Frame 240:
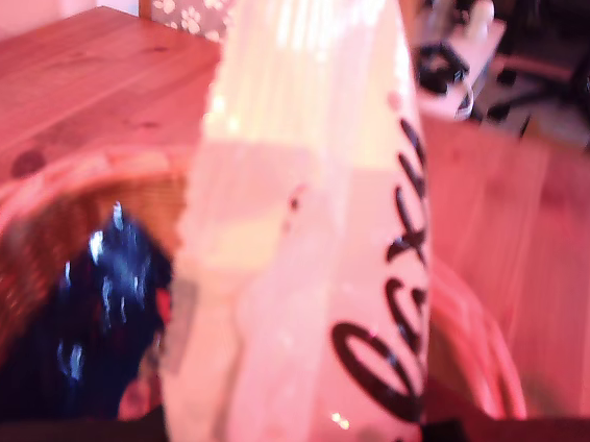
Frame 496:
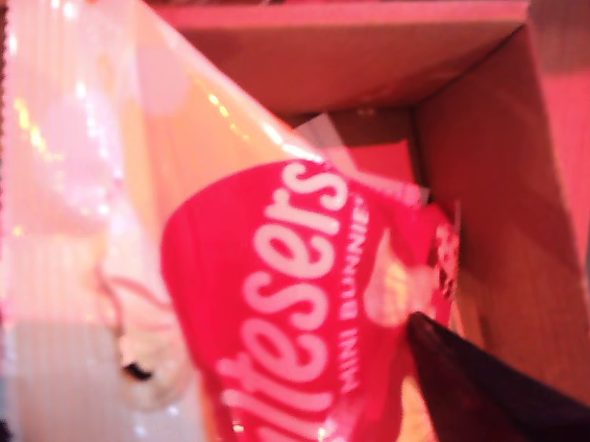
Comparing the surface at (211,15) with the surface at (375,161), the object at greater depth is the surface at (375,161).
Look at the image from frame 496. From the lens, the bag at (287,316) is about 81mm away.
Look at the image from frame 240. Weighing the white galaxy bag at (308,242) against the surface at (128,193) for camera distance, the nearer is the white galaxy bag at (308,242).
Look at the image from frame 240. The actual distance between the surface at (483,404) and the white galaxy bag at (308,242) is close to 109mm.
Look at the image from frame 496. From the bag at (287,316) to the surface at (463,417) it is 47mm.
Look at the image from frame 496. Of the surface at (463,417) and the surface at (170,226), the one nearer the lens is the surface at (170,226).
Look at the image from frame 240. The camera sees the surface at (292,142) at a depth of 72mm.
